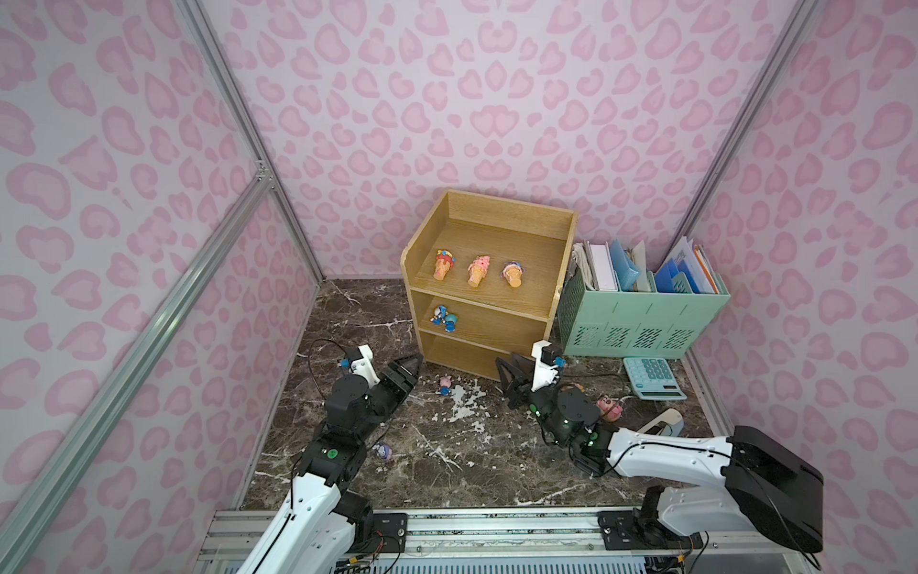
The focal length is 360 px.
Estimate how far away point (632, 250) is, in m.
0.97
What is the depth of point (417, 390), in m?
0.97
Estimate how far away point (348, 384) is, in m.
0.58
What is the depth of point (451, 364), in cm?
100.1
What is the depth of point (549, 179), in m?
1.01
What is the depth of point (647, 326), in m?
0.91
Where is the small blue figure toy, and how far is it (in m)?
(440, 312), 0.884 m
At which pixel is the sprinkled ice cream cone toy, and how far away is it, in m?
(445, 260), 0.772 m
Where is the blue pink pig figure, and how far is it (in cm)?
(445, 381), 95.5 cm
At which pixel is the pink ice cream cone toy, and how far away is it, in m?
(476, 270), 0.757 m
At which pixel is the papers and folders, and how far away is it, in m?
(608, 266), 0.881 m
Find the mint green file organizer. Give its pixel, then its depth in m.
(594, 322), 0.909 m
